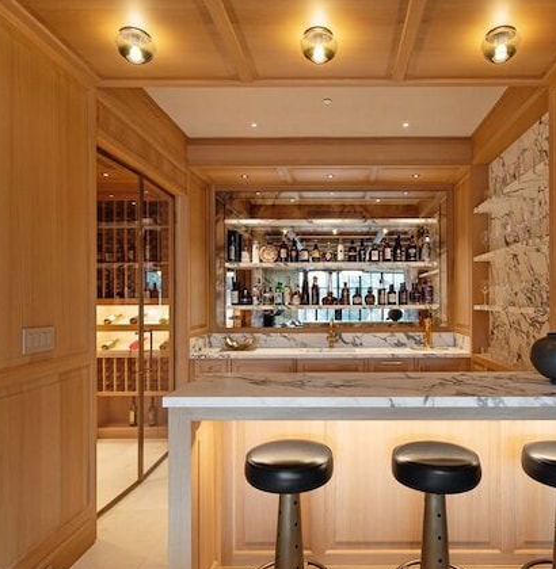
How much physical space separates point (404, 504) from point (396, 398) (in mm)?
754

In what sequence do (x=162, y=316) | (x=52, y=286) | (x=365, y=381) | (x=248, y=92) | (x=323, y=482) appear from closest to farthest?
(x=323, y=482)
(x=365, y=381)
(x=52, y=286)
(x=248, y=92)
(x=162, y=316)

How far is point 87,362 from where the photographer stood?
9.29 feet

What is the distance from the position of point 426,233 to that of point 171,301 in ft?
8.78

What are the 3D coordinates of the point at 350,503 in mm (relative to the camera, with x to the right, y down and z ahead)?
(335, 1003, 2136)

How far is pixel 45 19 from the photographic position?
7.53 feet

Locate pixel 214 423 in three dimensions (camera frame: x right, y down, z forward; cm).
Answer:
(-27, 61, 209)

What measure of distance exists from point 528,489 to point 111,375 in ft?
10.9

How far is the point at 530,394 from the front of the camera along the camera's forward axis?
167cm

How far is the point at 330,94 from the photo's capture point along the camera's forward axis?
3.44 m

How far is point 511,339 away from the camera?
354cm

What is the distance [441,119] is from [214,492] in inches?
129

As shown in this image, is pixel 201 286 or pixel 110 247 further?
pixel 201 286

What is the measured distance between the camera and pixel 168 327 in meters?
4.27

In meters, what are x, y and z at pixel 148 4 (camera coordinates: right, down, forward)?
(-0.54, -1.19, 2.14)

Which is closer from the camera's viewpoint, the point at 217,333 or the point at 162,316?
the point at 162,316

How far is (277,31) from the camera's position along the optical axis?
2.30 metres

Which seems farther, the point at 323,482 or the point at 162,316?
the point at 162,316

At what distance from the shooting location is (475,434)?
207cm

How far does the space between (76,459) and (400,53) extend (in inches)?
107

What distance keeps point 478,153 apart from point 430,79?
1.75 metres

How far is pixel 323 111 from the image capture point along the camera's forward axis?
3761 millimetres

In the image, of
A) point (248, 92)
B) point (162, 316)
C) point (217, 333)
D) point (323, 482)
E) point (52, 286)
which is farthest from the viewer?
point (217, 333)
